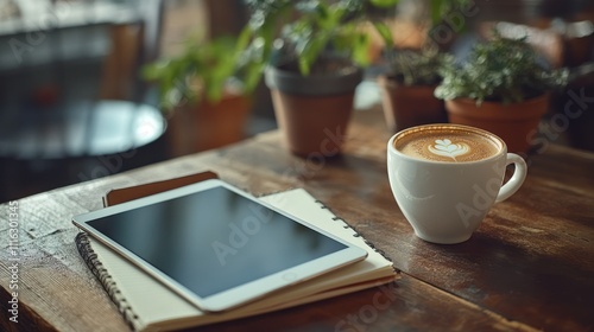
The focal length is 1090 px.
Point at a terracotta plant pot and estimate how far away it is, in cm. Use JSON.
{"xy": [501, 119], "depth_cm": 114.2}
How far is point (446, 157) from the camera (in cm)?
96.2
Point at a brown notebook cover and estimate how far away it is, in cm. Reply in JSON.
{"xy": [153, 187], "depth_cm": 106.1}
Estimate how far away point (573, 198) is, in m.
1.09
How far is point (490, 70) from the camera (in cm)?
115.8
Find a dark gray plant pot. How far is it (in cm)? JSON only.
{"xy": [314, 109], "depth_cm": 120.9}
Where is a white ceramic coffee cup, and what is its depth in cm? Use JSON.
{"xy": [450, 189], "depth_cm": 95.1}
